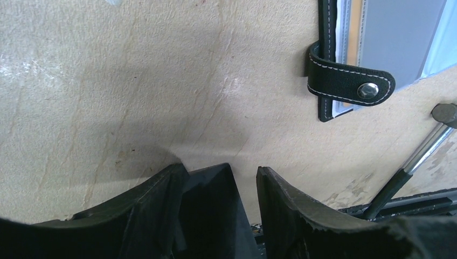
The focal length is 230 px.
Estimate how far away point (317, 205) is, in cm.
8.3
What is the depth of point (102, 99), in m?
0.11
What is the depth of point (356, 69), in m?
0.12
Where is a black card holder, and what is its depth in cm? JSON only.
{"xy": [353, 84], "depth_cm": 12.0}
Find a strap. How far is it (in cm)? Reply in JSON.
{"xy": [337, 79], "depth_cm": 12.1}
